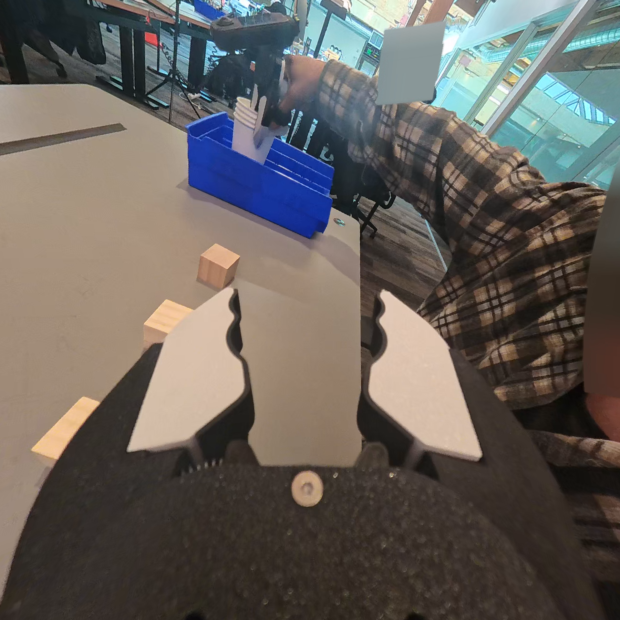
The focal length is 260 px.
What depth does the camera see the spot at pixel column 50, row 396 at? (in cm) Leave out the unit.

21.2

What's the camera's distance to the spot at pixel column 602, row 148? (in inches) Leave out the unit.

91.6

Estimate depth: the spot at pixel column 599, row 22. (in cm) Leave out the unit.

254.7

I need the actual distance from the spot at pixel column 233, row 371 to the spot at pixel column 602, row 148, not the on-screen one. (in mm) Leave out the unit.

3766

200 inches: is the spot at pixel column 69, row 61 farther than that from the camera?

no

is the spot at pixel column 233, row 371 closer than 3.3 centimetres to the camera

no

